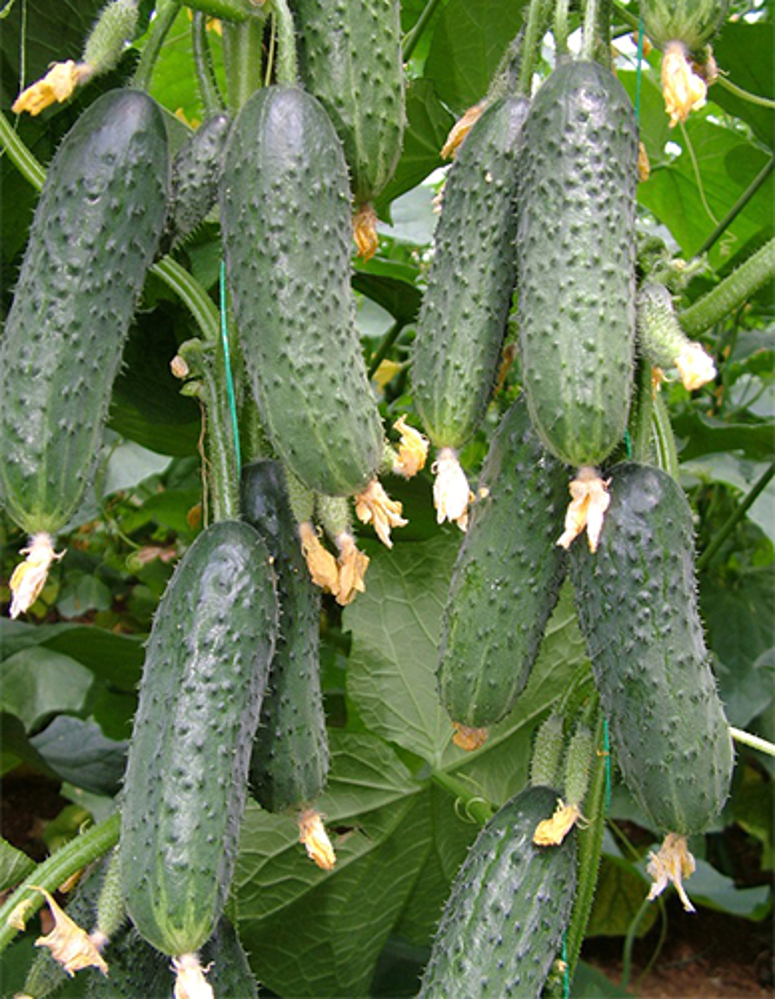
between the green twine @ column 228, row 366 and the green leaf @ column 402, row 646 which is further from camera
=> green leaf
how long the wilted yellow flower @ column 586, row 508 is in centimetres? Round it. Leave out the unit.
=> 2
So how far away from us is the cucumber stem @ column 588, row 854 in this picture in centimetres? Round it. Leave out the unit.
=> 55
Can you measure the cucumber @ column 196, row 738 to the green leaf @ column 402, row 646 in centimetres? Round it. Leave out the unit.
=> 26
